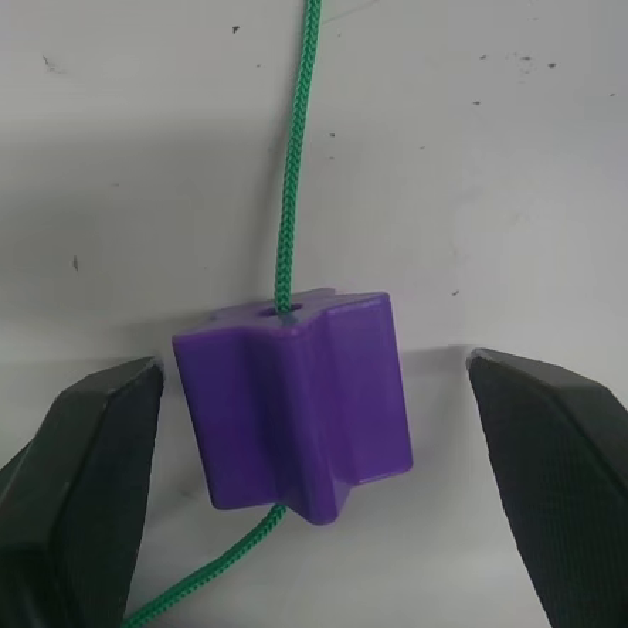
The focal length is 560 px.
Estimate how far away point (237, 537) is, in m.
0.104
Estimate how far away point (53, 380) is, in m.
0.105
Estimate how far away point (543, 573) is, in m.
0.076
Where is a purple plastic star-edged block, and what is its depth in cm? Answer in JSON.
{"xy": [296, 400], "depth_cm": 8.0}
